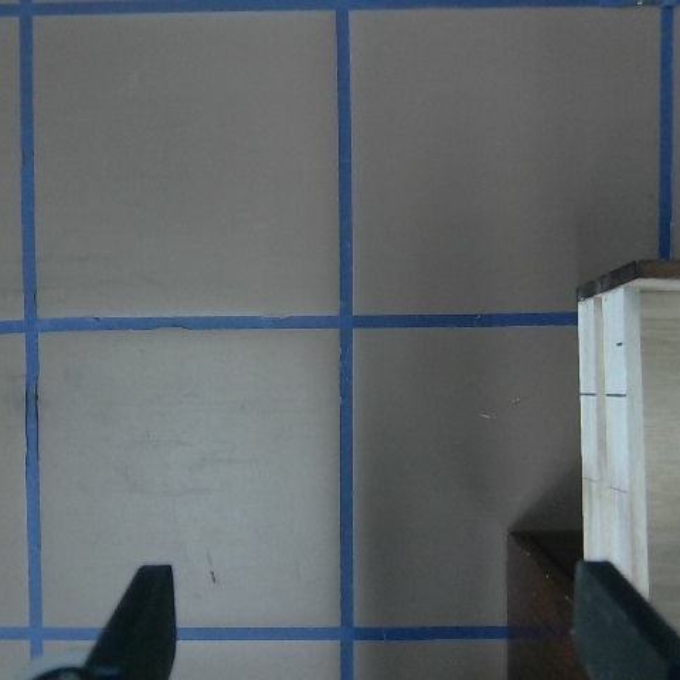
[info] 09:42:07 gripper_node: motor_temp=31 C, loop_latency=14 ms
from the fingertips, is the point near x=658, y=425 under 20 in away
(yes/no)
yes
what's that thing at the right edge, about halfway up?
it's a pale wooden box-like structure with a dark brown top edge.
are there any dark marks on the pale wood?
yes, a few
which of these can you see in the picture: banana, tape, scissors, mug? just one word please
tape
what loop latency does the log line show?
14 ms
